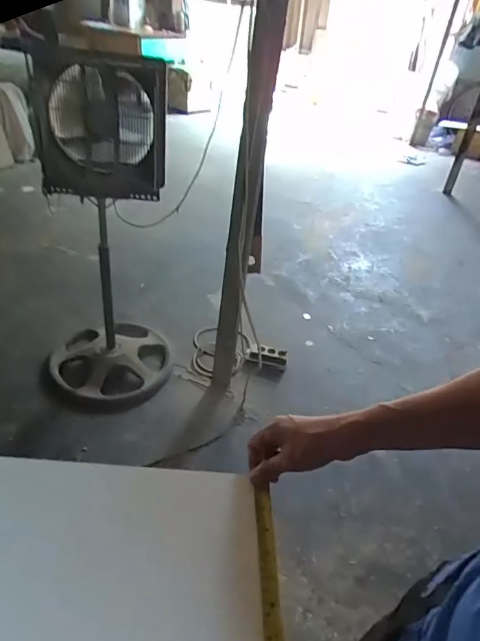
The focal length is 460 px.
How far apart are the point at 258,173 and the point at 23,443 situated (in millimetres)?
1115

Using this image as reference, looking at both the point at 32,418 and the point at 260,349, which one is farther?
the point at 260,349

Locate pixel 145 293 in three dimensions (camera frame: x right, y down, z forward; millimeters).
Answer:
(-456, -130, 2226)

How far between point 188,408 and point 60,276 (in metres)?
0.929

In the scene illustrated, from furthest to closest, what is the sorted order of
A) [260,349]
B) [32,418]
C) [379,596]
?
[260,349], [32,418], [379,596]

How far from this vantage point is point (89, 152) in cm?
148.7

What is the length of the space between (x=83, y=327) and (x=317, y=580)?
4.418ft

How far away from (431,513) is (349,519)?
0.830 feet

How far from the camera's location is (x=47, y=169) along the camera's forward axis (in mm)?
1431

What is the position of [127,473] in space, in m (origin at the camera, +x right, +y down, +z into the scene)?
(-0.133, 0.181, 0.549)

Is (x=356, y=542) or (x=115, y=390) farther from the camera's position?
(x=115, y=390)

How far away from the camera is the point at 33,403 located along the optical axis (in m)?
1.547

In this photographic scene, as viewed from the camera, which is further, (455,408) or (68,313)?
(68,313)

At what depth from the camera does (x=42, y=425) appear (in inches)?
60.49

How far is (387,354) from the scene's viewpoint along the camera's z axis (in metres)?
2.039

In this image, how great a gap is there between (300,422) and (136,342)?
4.746 ft

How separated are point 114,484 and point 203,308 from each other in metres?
1.768

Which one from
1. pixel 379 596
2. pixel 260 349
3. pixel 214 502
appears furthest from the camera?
pixel 260 349

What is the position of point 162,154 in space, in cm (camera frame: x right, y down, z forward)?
(-24.4, -52.4, 146.7)

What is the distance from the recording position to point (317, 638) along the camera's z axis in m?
1.127

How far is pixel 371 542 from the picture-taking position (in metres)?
1.346

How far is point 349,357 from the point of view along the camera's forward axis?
2030 millimetres

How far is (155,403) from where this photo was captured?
1661 mm
